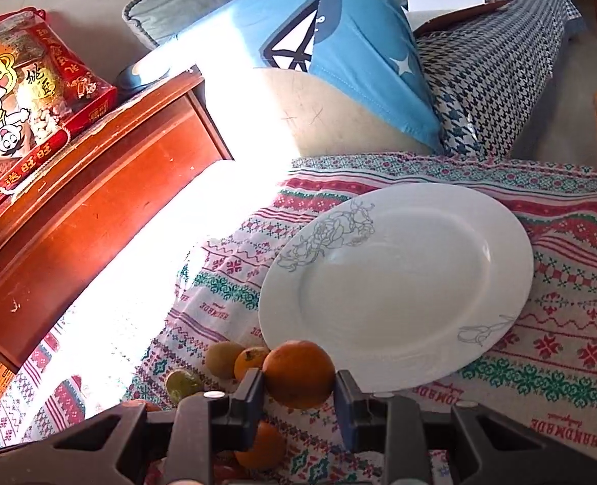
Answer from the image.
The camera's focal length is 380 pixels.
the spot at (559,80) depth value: 44 in
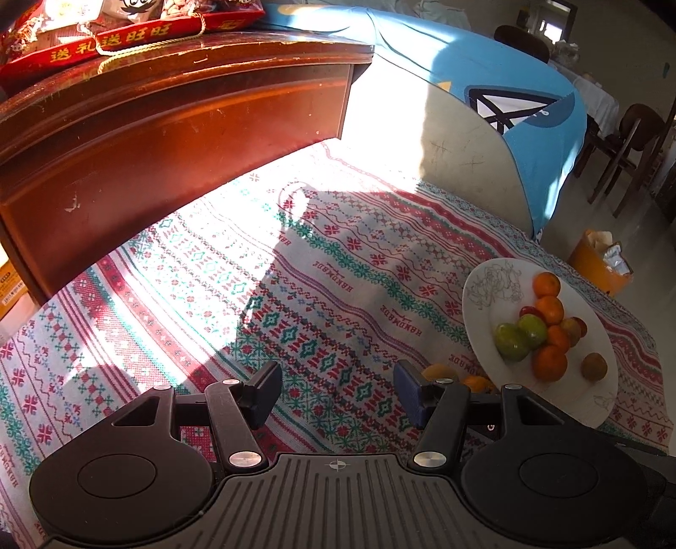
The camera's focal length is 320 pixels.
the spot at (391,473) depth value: 2 in
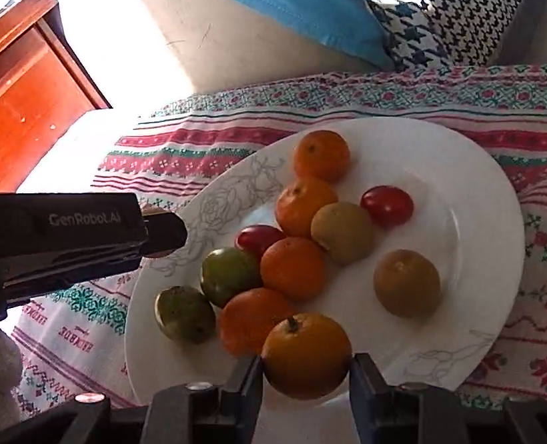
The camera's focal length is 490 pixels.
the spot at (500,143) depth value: 9 in
